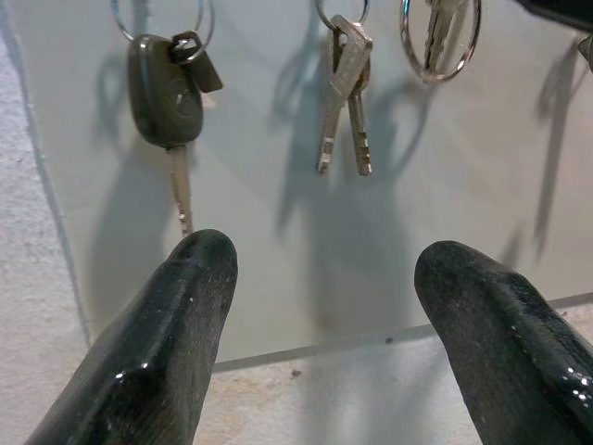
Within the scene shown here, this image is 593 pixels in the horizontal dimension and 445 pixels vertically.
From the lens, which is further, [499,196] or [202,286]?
[499,196]

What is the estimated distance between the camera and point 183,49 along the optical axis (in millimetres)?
129

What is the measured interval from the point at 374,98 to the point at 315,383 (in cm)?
15.9

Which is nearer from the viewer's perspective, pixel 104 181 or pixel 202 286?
pixel 202 286

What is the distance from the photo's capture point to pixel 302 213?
17.9cm

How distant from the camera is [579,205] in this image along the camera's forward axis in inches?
8.51

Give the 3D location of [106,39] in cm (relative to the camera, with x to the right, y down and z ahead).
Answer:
(-7.3, -6.9, 14.0)

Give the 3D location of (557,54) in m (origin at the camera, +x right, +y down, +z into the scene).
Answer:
(0.124, -0.082, 0.182)

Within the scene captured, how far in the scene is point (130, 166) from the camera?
15.6 cm

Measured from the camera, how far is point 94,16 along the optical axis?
13.7cm

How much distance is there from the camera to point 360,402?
233mm

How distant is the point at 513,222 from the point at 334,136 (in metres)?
0.117

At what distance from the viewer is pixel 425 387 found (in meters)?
0.242

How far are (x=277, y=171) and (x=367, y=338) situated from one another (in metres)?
0.113

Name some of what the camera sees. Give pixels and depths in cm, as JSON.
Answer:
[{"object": "black key", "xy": [166, 92], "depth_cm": 12.6}]

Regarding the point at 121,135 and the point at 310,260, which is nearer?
the point at 121,135

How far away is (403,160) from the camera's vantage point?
0.596ft

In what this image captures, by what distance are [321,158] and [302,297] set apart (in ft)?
0.237
